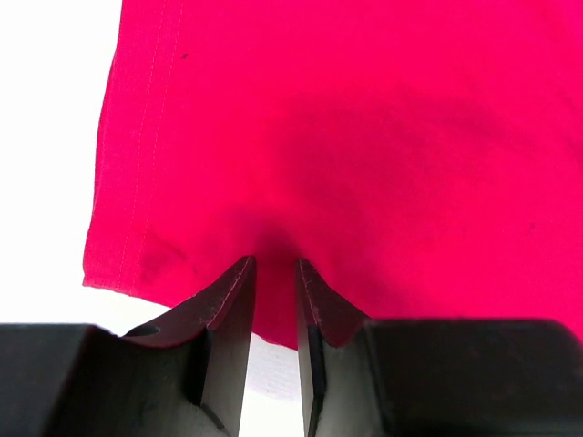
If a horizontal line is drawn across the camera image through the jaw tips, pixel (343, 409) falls below it.
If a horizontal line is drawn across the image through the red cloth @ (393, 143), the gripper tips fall below it.
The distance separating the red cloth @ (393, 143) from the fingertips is 6.9 cm.
